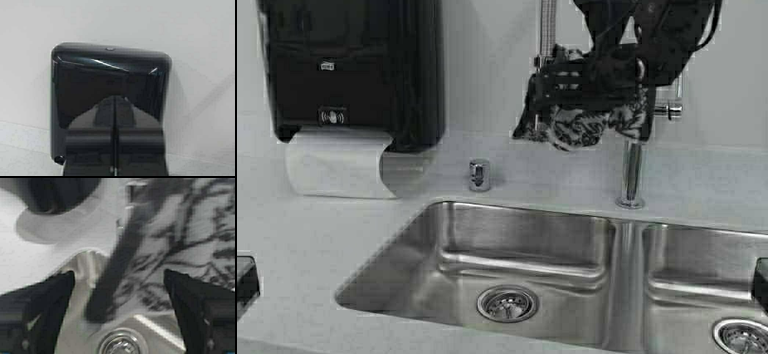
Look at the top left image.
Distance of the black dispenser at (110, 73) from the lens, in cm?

58.0 centimeters

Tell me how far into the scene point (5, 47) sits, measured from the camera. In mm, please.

789 millimeters

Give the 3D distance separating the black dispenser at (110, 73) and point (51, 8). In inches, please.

11.6 inches

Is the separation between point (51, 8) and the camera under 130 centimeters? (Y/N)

Y

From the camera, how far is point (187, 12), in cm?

64.5 centimeters

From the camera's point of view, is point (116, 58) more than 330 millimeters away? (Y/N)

Y

